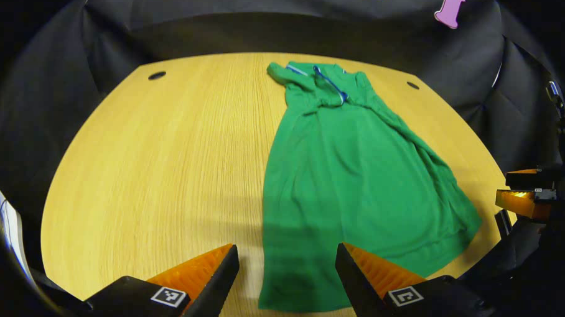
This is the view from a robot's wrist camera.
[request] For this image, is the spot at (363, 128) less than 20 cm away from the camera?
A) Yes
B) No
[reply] B
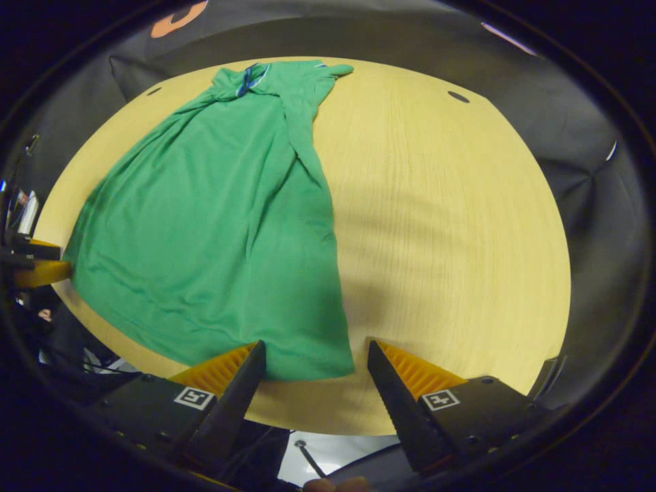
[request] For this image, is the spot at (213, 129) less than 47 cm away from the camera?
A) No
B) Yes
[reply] B
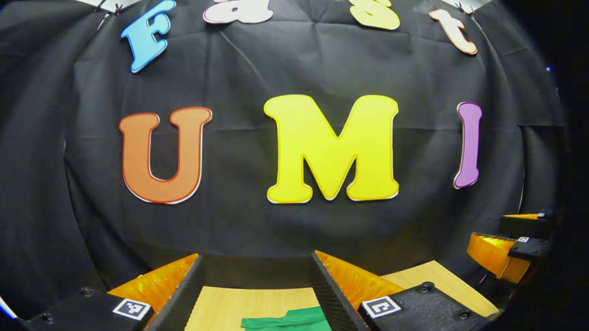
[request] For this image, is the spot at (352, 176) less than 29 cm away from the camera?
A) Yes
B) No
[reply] B
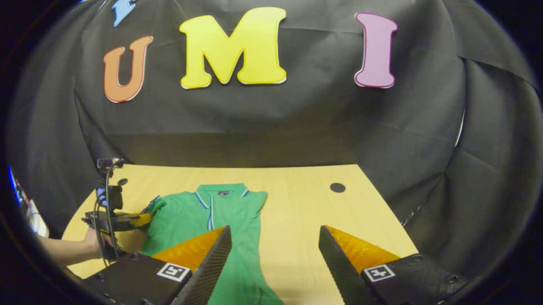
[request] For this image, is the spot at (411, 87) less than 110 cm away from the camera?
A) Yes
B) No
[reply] A
